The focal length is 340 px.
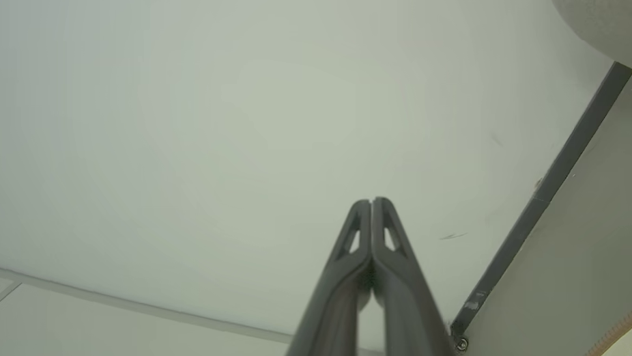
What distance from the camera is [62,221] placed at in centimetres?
95.1

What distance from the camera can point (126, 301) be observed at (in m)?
1.06

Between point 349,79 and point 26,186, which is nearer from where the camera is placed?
point 349,79

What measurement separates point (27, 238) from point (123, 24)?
68.5cm

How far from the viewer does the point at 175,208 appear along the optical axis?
2.942 feet

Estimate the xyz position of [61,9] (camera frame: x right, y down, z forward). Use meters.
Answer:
(-0.469, -0.309, 0.714)

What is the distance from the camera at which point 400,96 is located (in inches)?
28.54

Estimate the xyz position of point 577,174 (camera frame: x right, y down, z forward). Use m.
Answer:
(0.607, -0.013, 0.726)

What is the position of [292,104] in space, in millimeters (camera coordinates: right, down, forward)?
(-47, -155, 758)

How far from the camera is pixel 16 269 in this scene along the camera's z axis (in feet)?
3.47

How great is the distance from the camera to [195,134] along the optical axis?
806 mm

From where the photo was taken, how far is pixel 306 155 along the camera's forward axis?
31.84 inches

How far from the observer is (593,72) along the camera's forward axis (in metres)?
0.66

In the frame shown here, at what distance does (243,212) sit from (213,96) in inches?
11.50

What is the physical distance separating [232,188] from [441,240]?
562 mm

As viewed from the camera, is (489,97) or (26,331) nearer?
(489,97)

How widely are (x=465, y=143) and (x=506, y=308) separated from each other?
47.4 centimetres

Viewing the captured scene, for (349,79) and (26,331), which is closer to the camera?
(349,79)

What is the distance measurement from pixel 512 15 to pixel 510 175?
0.34 m

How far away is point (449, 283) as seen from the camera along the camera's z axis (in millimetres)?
940

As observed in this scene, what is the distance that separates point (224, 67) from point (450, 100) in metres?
0.47
